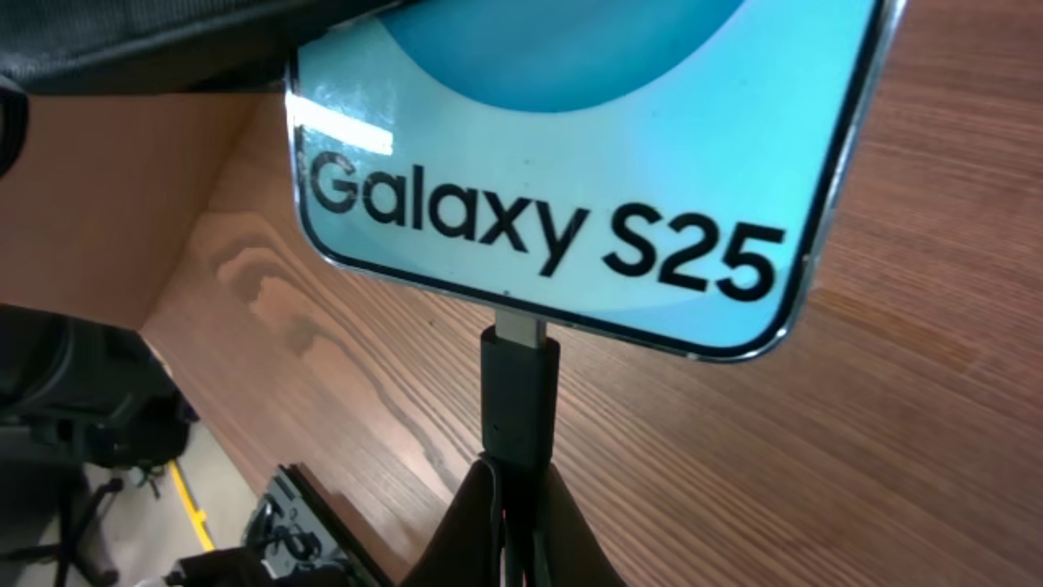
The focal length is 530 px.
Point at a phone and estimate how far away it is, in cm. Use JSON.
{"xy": [574, 155], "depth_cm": 6.2}
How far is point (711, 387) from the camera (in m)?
0.350
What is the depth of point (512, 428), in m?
0.086
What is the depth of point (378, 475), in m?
0.468
